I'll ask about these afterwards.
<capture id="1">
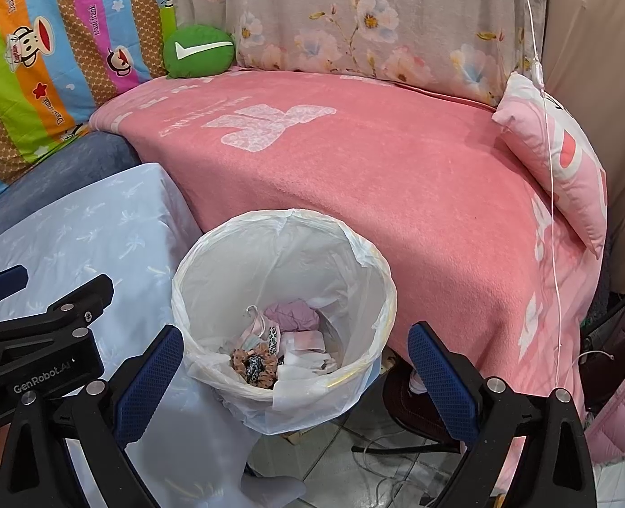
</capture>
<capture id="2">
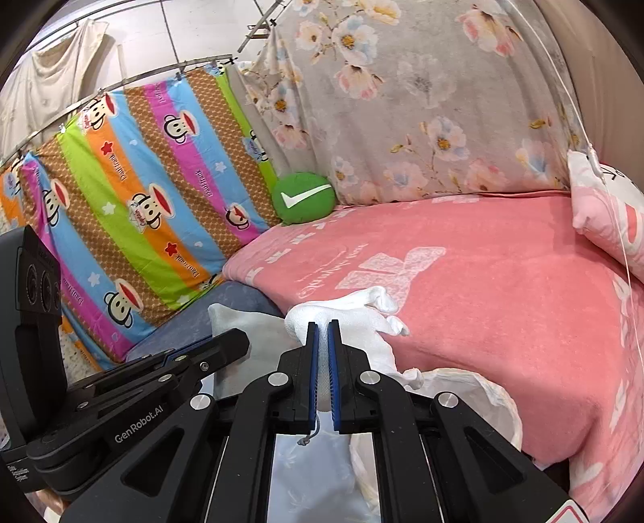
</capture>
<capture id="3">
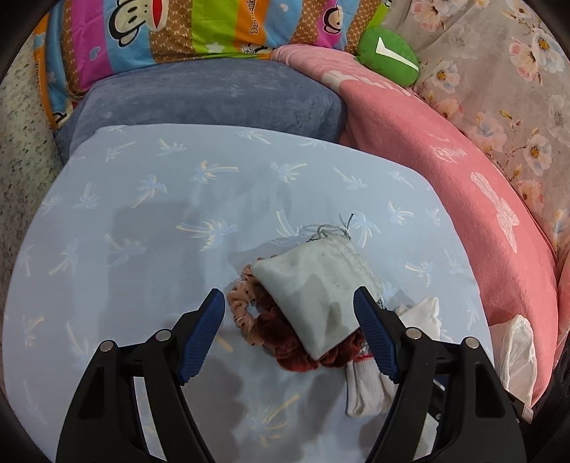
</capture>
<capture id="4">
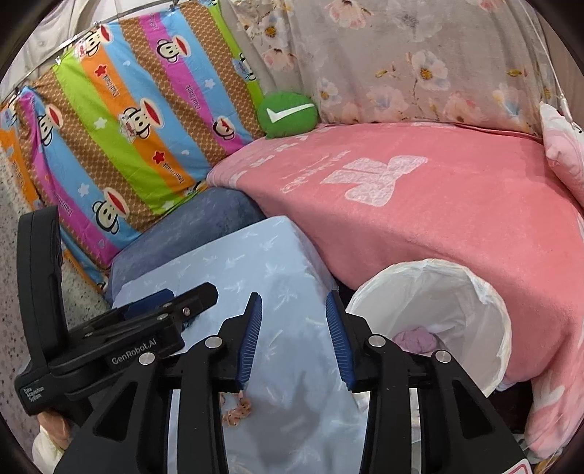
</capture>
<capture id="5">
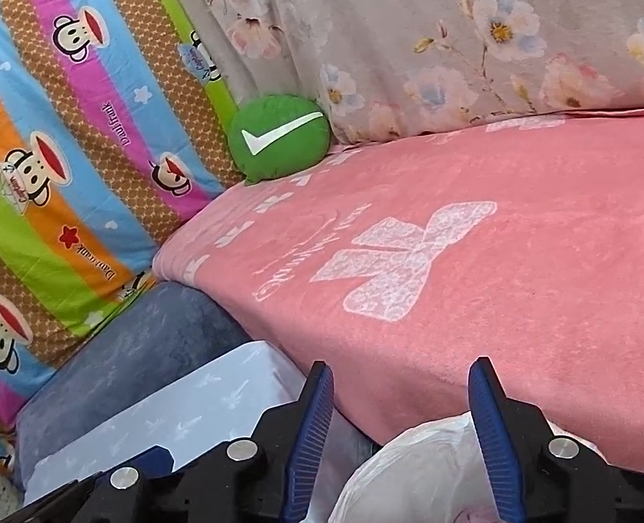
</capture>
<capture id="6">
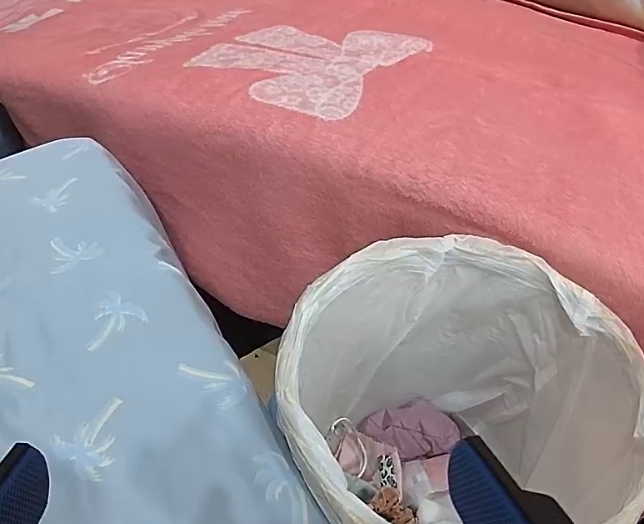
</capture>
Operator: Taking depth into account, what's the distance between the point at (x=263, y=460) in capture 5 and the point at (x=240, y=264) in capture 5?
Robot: 77.2 centimetres
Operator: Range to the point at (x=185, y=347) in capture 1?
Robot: 23.8 centimetres
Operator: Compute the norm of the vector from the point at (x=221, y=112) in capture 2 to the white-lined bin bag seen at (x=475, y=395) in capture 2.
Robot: 152.9 centimetres
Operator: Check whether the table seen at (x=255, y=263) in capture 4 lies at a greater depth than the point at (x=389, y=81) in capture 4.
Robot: No
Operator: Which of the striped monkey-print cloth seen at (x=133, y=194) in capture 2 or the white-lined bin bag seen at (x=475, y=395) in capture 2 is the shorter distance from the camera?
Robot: The white-lined bin bag
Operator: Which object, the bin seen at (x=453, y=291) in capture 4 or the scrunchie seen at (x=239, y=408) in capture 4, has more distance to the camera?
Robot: The bin
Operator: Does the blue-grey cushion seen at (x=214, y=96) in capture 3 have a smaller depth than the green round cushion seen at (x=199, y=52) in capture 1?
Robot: Yes
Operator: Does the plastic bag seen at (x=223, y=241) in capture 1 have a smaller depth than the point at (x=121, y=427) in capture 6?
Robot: No
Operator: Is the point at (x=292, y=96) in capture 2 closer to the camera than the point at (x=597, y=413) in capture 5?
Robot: No
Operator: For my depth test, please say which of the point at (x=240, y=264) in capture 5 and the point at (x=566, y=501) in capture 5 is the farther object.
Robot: The point at (x=240, y=264) in capture 5
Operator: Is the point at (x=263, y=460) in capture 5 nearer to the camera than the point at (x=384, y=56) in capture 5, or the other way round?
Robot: The point at (x=263, y=460) in capture 5
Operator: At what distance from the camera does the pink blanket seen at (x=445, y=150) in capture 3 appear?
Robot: 41.1 centimetres
